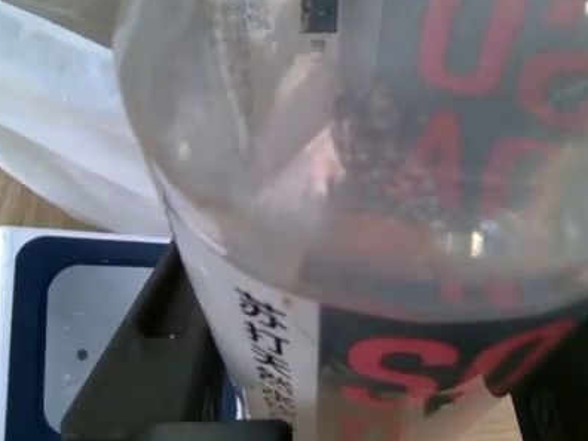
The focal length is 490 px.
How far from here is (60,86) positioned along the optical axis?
167mm

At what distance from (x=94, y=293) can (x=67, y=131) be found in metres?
0.06

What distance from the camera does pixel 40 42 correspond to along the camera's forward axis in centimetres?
16.3

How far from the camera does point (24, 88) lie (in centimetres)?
16.5

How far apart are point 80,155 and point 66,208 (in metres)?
0.04

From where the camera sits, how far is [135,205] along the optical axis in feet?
0.74

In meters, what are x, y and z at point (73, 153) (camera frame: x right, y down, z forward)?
(-0.088, -0.027, 0.195)

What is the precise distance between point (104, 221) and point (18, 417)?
9.4 centimetres

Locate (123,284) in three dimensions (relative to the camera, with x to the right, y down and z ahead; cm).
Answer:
(-7.1, 2.7, 20.3)

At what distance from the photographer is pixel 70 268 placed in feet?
0.63

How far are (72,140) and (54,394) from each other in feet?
0.31

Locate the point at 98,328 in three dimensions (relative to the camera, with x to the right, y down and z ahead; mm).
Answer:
(-76, 43, 191)

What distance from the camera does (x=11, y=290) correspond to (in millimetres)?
177

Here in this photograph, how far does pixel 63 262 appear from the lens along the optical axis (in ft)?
0.63

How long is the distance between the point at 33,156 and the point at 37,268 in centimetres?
4.6

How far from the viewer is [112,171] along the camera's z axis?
20.4 centimetres

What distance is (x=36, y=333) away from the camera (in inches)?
7.00
